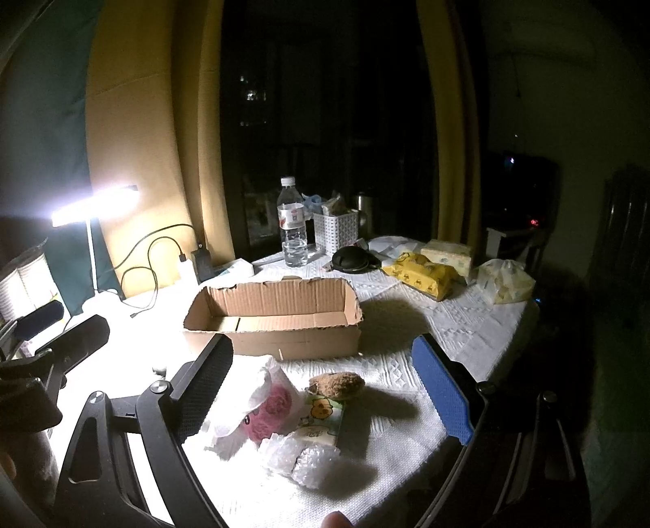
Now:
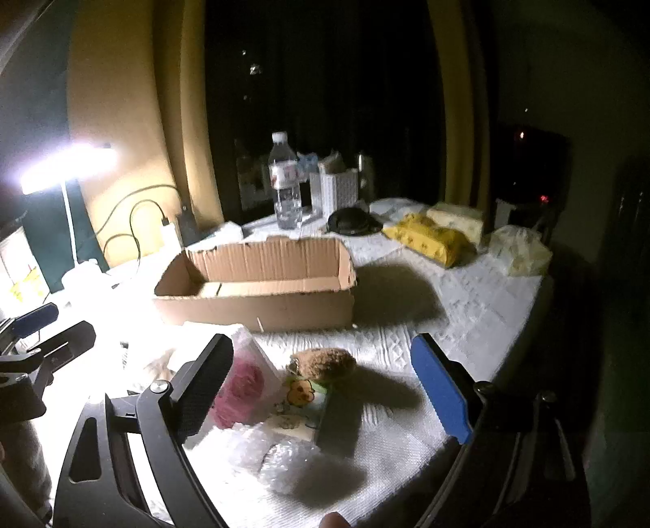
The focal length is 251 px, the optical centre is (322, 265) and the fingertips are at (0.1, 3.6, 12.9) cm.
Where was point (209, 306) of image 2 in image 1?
[238, 339]
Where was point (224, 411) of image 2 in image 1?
[259, 425]
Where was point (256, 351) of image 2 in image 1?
[284, 376]
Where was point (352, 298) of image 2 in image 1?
[358, 331]
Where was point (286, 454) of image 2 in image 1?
[315, 455]
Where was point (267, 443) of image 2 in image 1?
[298, 448]
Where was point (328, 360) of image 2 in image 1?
[344, 381]
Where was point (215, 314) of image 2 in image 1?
[243, 346]
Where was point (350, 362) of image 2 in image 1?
[360, 383]
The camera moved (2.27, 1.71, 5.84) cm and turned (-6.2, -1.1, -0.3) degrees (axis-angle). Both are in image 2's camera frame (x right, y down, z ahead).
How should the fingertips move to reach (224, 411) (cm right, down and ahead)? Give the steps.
Same point in image 1: (259, 425)
Lens distortion: too large to triangulate
Depth by eye ≈ 18.2 cm
Right of the camera ≈ -8.6 cm
Down from the camera ≈ 12.8 cm
Offset = (right, down, depth) − fingertips = (-8.6, 12.8, 18.2) − (0.1, 3.6, 12.9) = (-8.7, 9.2, 5.3) cm
Would closing now pinch that exact spot? no
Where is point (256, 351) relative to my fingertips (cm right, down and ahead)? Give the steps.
Same point in image 1: (284, 376)
Lens distortion: small
Corrected for the turn = (284, 376) rotated by (6.2, 1.1, 0.3) degrees = (290, 344)
Parallax in x = 290 − 256 = 34 px
Pixels from centre = 290 − 322 = -32 px
Depth = (focal length × move right − pixels from centre × move ahead) ÷ parallax = (251 × 2.27 − (-32) × 5.84) ÷ 34 = (569.77 − (-186.88)) ÷ 34 = 756.65 ÷ 34 = 22.3 cm
Right of the camera ≈ -6.2 cm
Down from the camera ≈ 8.1 cm
Offset = (right, down, depth) − fingertips = (-6.2, 8.1, 22.3) − (0.1, 3.6, 12.9) = (-6.3, 4.5, 9.4) cm
Would closing now pinch that exact spot? no
